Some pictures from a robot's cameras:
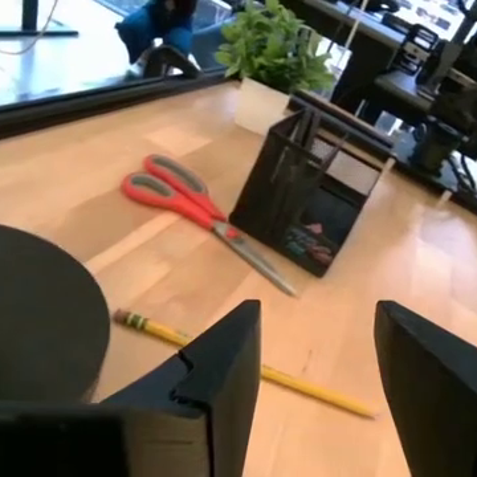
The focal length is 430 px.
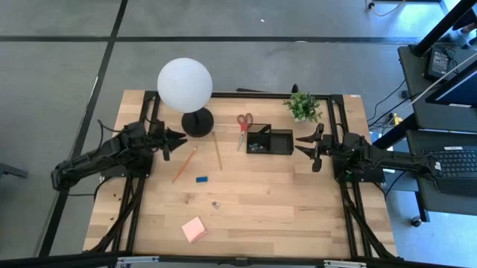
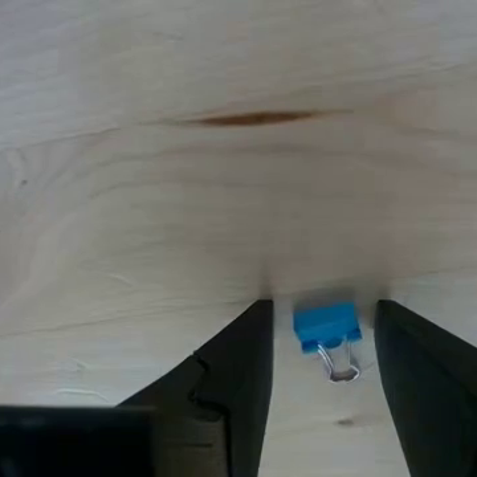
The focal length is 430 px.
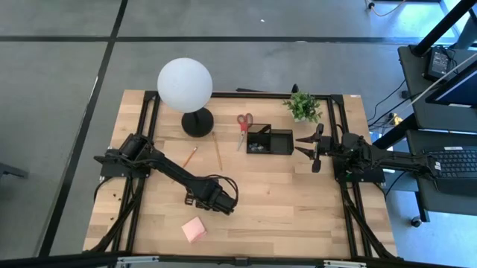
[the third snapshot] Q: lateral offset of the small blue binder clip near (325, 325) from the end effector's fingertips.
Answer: Right 0.3 centimetres
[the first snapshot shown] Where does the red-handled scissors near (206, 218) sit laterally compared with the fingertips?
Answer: Left 7.1 centimetres
